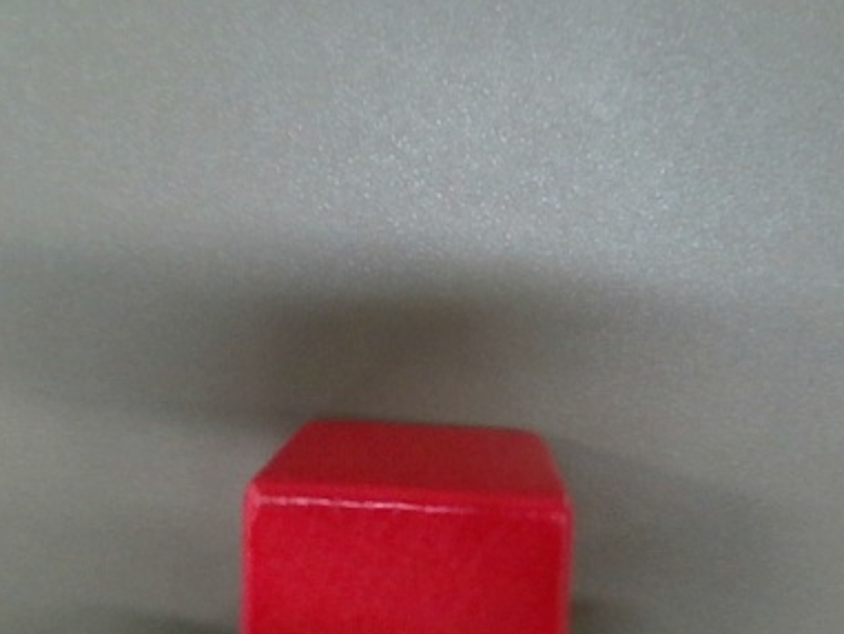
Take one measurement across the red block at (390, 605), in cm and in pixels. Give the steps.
Actual span ≈ 4.9 cm
Opposite edges: (244, 598), (565, 615)
Apparent span = √((565 − 244)² + (615 − 598)²) = 321 px
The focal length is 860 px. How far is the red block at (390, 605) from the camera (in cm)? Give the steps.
Distance from the camera = focal length × actual span / apparent span = 860 × 4.9 / 321 = 13.1 cm
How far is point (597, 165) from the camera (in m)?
0.165
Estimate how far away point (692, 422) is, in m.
0.171
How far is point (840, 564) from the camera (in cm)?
17.5
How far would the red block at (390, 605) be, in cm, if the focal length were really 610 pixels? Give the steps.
Distance from the camera = focal length × actual span / apparent span = 610 × 4.9 / 321 = 9.3 cm
